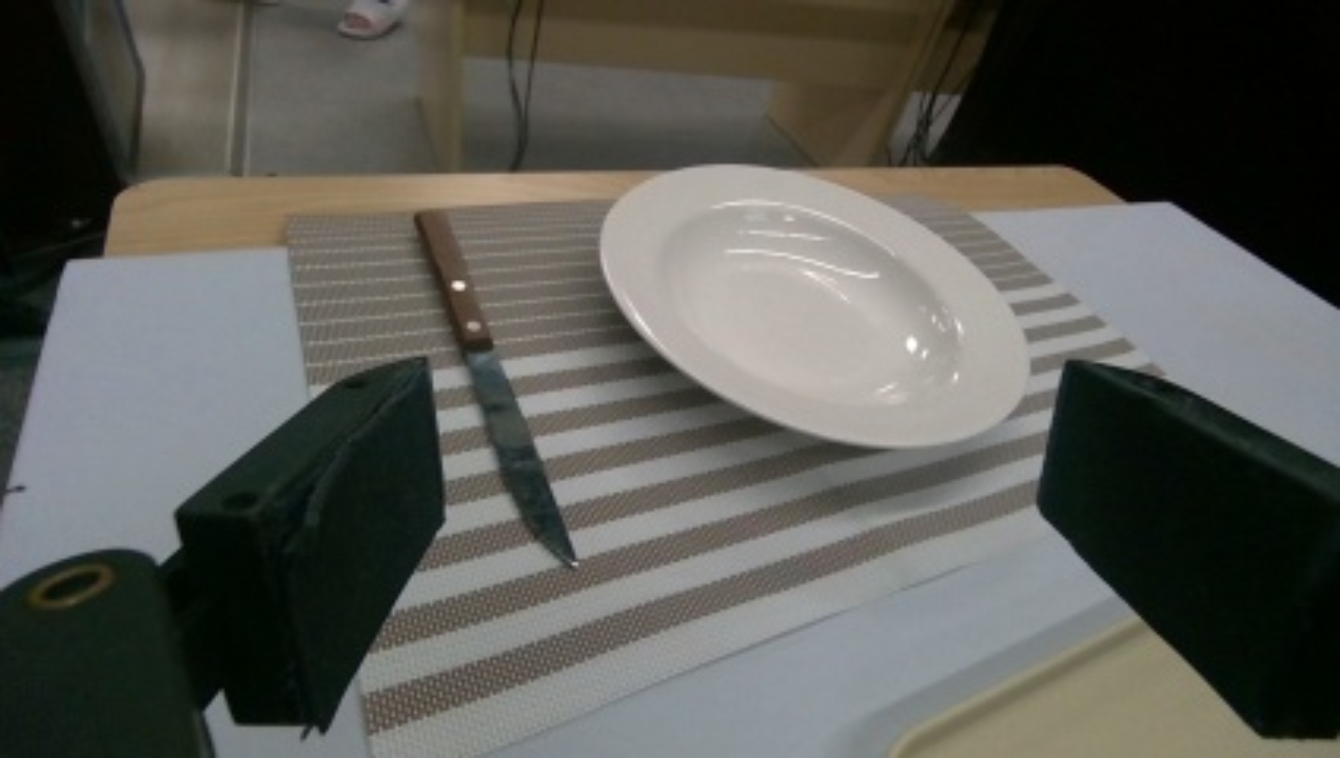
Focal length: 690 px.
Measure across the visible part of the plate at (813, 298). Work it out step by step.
Real span ≈ 20.6 cm
Edges: (605, 228), (1025, 385)
Span in pixels = √((1025 − 605)² + (385 − 228)²) = 448 px
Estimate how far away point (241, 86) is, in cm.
188.8
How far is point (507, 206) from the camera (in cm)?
39.1
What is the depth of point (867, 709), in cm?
22.0
